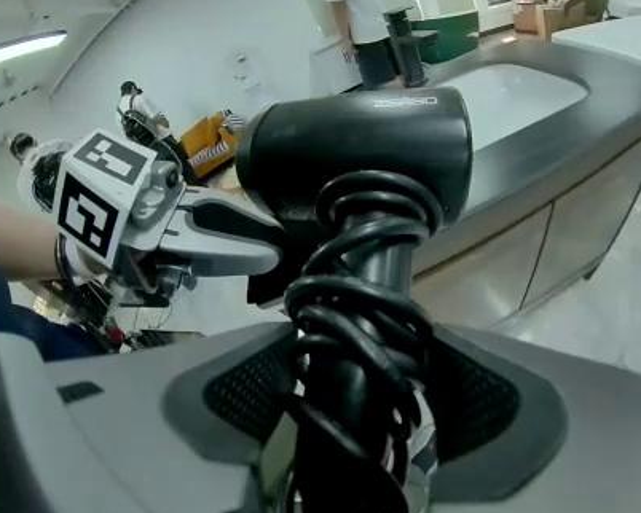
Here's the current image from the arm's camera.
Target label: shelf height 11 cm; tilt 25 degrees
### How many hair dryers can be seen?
One

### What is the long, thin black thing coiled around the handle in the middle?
A power cord

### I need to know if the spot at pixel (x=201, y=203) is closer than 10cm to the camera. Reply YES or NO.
NO.

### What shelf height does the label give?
11 cm

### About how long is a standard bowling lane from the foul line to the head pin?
It is about 18 metres, or 60 feet, long.

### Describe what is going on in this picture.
A black hair dryer with its cord wrapped around the handle is held up close to the camera, between the grey parts of a gripper. Another gripper with black and white square markers touches it from the left. Behind are a curved counter, a white wall and some people in a bright room.

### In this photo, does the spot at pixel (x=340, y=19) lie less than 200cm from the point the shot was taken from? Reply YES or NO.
YES.

